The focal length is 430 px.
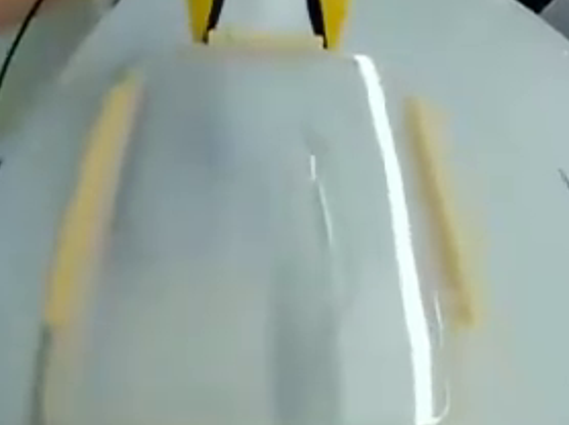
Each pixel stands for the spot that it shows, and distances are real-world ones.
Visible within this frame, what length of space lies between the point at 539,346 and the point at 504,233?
0.345 ft

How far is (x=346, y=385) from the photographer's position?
17.8 centimetres

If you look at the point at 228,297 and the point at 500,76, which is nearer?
the point at 228,297

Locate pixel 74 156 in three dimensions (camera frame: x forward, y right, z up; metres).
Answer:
(0.319, -0.167, 0.051)

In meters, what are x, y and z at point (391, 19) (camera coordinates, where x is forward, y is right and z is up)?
(0.690, 0.187, 0.345)

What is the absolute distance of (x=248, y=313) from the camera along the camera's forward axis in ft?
0.63

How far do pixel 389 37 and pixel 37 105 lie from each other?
0.49 metres

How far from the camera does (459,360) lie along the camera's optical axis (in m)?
0.24

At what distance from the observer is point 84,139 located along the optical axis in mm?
335

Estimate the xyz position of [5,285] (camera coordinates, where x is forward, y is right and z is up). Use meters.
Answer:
(0.227, -0.174, -0.039)

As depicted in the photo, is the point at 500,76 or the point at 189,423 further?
the point at 500,76

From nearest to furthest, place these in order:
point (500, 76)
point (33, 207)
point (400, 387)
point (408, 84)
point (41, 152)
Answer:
1. point (400, 387)
2. point (33, 207)
3. point (41, 152)
4. point (408, 84)
5. point (500, 76)

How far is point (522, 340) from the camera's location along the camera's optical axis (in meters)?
0.26

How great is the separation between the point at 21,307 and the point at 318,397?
0.18 meters

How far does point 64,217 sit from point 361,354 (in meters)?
0.21

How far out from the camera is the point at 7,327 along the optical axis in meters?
0.21

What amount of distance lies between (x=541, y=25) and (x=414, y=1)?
61.6 cm

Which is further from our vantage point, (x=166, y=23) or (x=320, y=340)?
(x=166, y=23)

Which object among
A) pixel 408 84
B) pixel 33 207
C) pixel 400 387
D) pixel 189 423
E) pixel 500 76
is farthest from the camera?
pixel 500 76

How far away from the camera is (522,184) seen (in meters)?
0.39

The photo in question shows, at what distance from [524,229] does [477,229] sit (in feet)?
0.18

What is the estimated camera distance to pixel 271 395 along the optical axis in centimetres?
16.9

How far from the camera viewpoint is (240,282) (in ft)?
0.67
